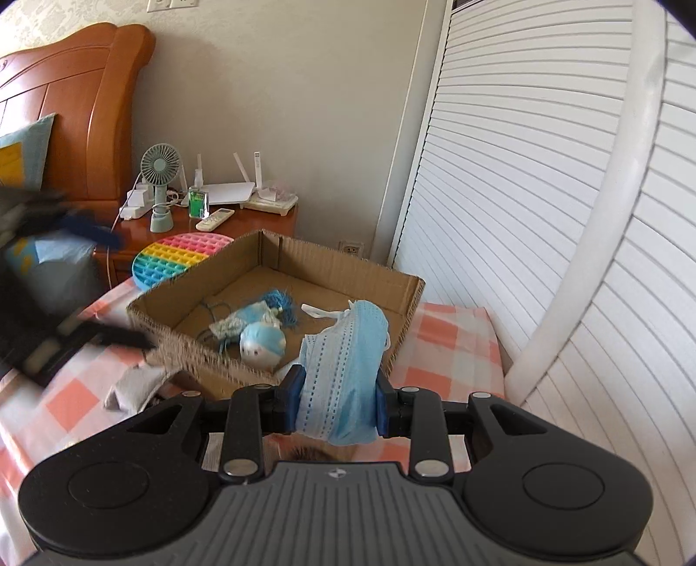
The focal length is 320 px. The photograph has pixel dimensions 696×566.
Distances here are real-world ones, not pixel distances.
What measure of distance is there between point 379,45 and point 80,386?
1.06 meters

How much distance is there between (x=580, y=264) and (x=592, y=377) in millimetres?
119

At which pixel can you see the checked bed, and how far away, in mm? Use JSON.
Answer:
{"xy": [440, 362], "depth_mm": 397}

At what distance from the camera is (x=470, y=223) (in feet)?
1.95

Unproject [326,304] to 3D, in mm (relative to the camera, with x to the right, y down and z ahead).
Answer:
(-15, 7, 451)

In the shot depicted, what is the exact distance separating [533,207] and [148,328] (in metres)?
0.51

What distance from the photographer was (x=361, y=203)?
3.397 feet

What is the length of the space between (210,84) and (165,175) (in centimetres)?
37.2

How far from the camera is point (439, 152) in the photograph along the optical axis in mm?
750

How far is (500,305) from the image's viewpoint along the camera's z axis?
48.0 cm

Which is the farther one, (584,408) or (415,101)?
(415,101)

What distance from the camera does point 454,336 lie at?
0.44m

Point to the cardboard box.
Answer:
(409, 301)

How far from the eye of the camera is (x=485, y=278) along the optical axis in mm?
532

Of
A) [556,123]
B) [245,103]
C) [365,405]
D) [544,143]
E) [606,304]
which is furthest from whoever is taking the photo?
[245,103]

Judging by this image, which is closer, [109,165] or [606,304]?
[606,304]

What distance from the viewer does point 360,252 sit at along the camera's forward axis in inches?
45.01

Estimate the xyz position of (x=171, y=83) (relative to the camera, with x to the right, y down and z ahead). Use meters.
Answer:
(-0.509, -0.660, 0.738)

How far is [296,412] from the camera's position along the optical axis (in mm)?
110
